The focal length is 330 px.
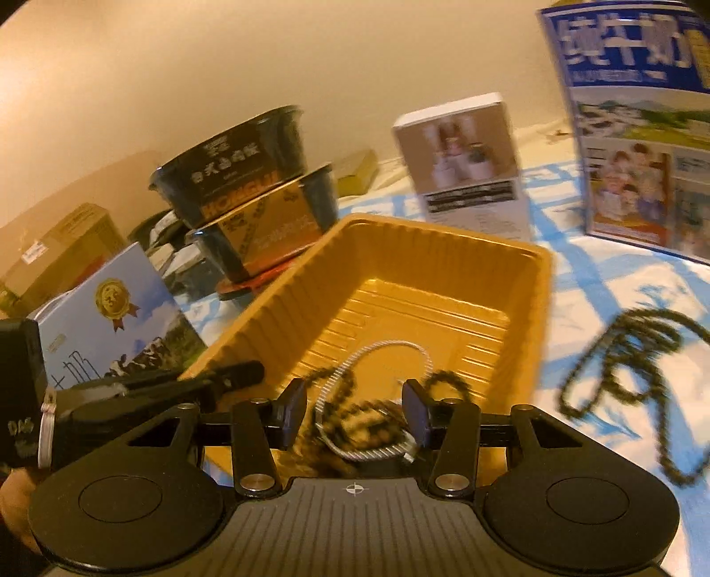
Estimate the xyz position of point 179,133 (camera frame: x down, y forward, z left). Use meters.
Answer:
(-0.738, 1.124, 0.740)

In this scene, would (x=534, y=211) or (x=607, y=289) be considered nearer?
(x=607, y=289)

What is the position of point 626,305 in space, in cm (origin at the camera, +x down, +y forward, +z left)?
(-0.2, 22.5, -24.7)

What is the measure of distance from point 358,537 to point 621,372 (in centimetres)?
24.2

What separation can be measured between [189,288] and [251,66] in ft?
2.950

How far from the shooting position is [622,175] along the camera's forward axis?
0.249m

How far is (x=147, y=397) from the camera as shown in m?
0.143

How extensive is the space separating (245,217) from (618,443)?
1.293ft

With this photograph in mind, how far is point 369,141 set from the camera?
3.546ft

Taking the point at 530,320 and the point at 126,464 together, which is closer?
the point at 126,464

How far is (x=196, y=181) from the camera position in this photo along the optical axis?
31.9 cm

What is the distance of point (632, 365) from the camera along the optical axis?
18.2 centimetres

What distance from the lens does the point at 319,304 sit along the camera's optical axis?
30.7 centimetres

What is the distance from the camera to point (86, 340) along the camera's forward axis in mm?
265

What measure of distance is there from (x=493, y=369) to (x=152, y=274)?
1.254 feet

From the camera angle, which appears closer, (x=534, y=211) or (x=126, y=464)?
(x=126, y=464)

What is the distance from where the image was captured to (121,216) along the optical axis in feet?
3.349

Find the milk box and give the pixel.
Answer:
(639, 133)
